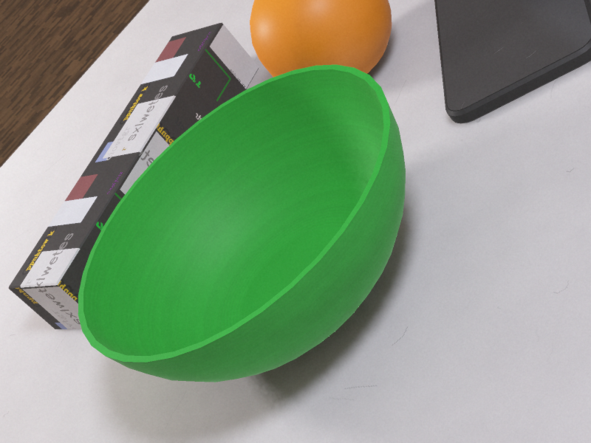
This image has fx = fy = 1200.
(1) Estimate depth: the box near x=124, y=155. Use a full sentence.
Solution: The box near x=124, y=155 appears at a camera distance of 662 millimeters.
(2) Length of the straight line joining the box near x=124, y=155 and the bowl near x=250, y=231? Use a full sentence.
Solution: The distance separating the box near x=124, y=155 and the bowl near x=250, y=231 is roughly 114 millimeters.
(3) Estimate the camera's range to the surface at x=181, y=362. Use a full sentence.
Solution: In this image, the depth of the surface at x=181, y=362 is roughly 464 millimeters.
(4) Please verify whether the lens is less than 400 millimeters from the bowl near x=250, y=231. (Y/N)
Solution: N
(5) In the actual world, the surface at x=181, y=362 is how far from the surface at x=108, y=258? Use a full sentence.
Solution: The 3D distance between the surface at x=181, y=362 and the surface at x=108, y=258 comes to 113 millimeters.
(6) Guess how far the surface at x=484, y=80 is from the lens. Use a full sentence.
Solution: From where the picture was taken, the surface at x=484, y=80 is about 557 millimeters away.
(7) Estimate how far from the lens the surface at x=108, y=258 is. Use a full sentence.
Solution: From the lens, the surface at x=108, y=258 is about 562 millimeters away.
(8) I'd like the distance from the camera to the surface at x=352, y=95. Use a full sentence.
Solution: The photo places the surface at x=352, y=95 at a depth of 539 millimeters.
